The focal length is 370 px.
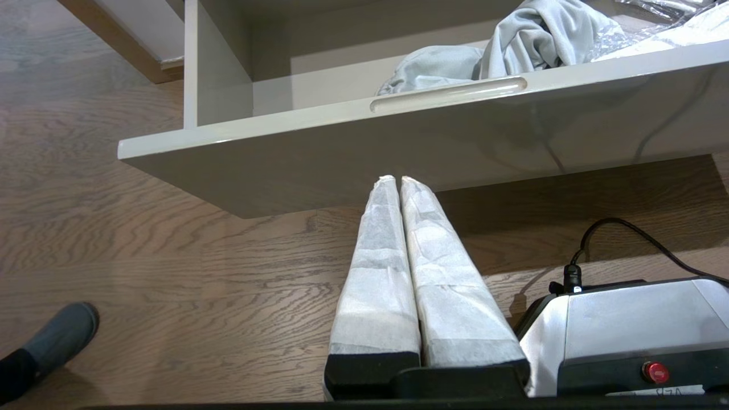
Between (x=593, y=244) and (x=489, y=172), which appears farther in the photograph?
(x=593, y=244)

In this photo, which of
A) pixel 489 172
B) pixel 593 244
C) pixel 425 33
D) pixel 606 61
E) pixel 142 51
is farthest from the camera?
pixel 142 51

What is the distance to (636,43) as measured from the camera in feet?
1.534

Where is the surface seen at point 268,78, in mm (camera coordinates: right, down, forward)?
(-146, -199, 563)

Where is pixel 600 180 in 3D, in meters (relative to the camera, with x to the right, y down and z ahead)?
(0.546, -0.066, 0.853)

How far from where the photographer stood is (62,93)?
44.46 inches

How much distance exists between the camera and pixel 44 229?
102.0 cm

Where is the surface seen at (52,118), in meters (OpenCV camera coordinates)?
(-0.943, -0.275, 1.110)

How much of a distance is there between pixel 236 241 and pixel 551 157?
2.460ft

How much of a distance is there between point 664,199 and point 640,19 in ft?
1.630

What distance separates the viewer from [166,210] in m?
0.977

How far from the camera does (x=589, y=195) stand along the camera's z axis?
85.0 cm

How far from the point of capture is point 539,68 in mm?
446

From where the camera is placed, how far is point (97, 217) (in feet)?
3.289

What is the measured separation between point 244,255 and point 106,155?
1.744 feet

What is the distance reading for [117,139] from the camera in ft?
3.453

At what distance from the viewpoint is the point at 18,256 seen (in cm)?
101.4

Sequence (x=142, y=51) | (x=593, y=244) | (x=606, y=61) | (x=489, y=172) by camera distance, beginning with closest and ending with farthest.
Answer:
(x=606, y=61) → (x=489, y=172) → (x=593, y=244) → (x=142, y=51)

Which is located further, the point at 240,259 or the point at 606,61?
the point at 240,259

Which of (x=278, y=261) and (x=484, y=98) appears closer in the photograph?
(x=484, y=98)

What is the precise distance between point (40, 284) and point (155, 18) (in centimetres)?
76.1

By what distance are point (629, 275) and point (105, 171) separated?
1.349 meters

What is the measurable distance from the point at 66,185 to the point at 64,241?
161mm
